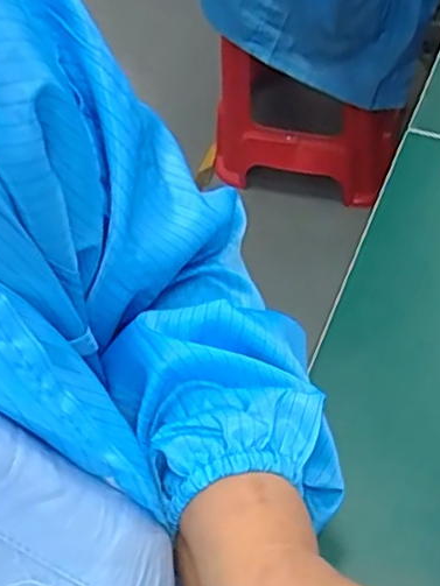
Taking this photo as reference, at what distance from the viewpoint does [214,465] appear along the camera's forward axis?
0.255 meters

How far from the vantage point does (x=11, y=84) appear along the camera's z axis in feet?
0.698

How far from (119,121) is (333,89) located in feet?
3.667

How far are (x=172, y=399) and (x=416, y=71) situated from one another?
113.0 cm

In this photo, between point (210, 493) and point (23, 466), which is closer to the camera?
point (23, 466)

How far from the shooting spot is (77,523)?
0.200 meters

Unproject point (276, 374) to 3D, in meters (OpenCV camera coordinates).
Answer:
(0.024, 0.035, 0.285)

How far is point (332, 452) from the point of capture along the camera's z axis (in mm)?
306

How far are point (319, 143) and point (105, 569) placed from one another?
1.336 metres

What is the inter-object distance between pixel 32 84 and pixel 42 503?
120 mm

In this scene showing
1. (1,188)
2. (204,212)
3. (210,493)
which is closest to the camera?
(1,188)

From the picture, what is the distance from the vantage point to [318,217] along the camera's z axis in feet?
5.075

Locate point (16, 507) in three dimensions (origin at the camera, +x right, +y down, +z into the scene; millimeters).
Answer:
(-56, 60, 190)

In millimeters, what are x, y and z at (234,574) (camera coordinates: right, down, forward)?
(4, 93, 215)

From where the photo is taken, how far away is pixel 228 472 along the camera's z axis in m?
0.253

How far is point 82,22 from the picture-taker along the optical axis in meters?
0.269

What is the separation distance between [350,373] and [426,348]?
0.165 ft

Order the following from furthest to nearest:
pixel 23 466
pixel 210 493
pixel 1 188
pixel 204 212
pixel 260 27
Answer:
pixel 260 27 → pixel 204 212 → pixel 210 493 → pixel 1 188 → pixel 23 466

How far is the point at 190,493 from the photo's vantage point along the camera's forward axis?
0.835 ft

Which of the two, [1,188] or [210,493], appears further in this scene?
[210,493]

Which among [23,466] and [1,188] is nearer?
[23,466]

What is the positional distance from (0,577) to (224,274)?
0.588ft

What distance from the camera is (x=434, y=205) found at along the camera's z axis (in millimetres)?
490
